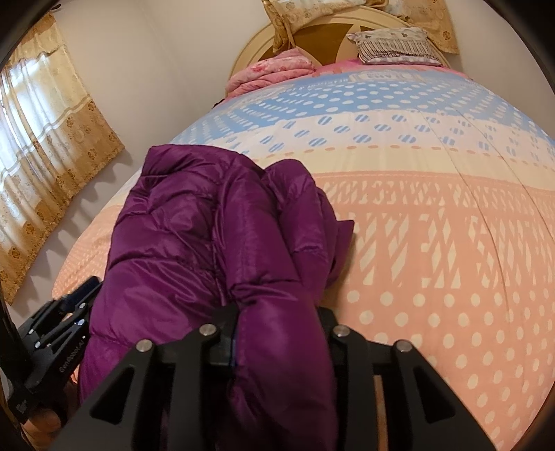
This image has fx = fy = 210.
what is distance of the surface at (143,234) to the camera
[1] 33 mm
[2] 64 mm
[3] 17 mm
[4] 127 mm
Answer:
[4]
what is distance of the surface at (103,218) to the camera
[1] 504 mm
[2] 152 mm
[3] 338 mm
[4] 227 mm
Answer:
[1]
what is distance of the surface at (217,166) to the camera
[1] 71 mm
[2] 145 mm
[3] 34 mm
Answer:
[2]
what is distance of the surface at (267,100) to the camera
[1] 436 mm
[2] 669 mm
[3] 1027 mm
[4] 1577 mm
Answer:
[2]
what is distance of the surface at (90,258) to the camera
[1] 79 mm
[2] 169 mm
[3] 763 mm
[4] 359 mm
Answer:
[4]
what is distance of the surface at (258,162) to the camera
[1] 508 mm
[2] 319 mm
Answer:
[2]
